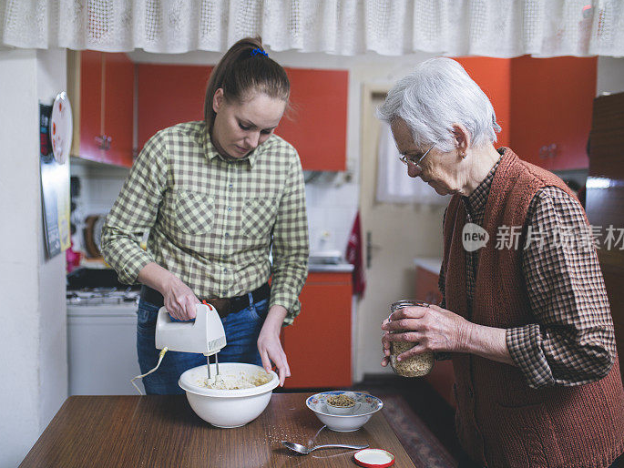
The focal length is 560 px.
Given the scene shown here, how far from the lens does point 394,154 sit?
3.94 m

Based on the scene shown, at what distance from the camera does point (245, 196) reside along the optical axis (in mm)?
1528

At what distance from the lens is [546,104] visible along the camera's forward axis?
9.98 ft

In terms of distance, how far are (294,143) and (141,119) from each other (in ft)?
3.28

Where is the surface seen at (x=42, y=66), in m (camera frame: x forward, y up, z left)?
(1.80, 0.55, 0.88)

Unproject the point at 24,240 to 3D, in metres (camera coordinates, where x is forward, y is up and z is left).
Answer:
(1.78, -0.02, 0.93)

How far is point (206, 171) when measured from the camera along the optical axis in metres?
1.50

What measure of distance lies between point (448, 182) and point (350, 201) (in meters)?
2.92

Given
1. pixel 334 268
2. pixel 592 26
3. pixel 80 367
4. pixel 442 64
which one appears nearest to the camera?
pixel 442 64

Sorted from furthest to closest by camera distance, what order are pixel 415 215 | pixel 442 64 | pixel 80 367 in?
pixel 415 215 → pixel 80 367 → pixel 442 64

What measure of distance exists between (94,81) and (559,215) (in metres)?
2.31

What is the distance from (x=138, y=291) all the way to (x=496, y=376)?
2079mm

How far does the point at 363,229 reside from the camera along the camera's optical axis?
4092 mm

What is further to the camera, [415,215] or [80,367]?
[415,215]

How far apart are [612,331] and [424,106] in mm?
532

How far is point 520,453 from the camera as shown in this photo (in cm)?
111

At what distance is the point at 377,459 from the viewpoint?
106 cm

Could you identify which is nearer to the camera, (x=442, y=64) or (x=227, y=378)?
(x=442, y=64)

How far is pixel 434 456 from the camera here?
2732mm

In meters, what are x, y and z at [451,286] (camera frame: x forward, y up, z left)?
(1.25, -0.12, -0.31)

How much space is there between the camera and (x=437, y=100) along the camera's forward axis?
3.51 feet

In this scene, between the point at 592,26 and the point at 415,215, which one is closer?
the point at 592,26

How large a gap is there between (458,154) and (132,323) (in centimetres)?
186
